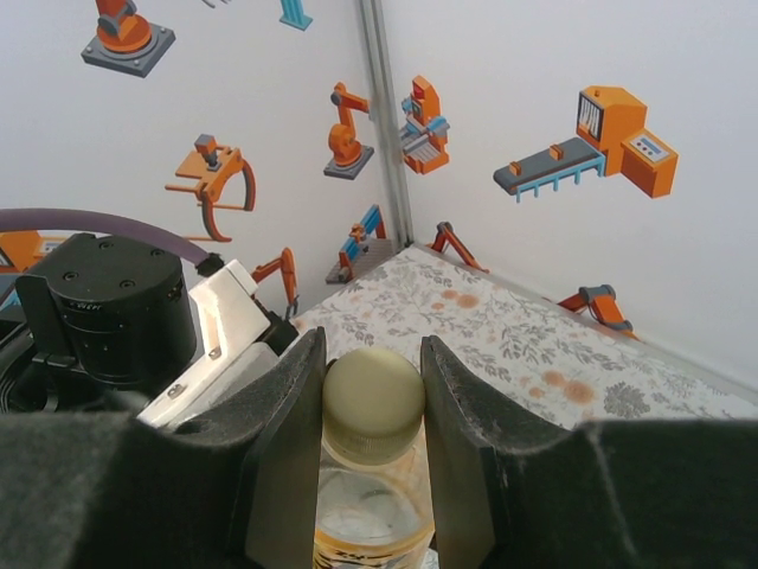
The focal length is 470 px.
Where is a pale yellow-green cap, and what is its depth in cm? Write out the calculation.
Location: (374, 397)
Edge pixels: (374, 347), (374, 465)
Apparent span = 465 - 347 = 118 px
Real span: about 3.3 cm
Depth = focal length * real span / apparent span = 470 * 3.3 / 118 = 13.1 cm
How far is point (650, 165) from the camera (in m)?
0.605
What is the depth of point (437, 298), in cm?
88.2
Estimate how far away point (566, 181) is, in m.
0.713
